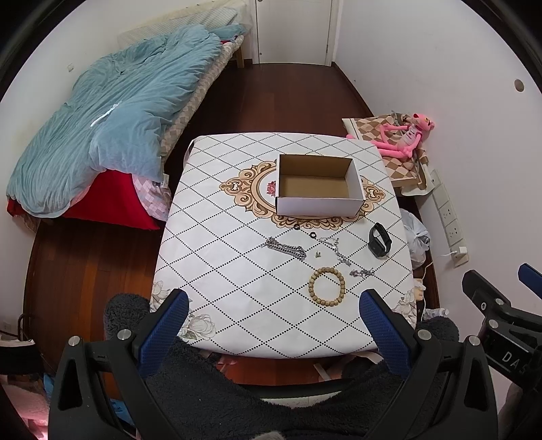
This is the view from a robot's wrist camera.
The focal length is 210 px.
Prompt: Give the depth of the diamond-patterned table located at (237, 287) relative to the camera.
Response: Looks like 37.9 cm.

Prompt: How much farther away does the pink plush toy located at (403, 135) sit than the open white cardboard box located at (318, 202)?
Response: Around 38.0 cm deeper.

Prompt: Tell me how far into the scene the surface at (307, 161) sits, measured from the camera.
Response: Around 45.1 cm.

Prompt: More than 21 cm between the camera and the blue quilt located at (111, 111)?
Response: Yep

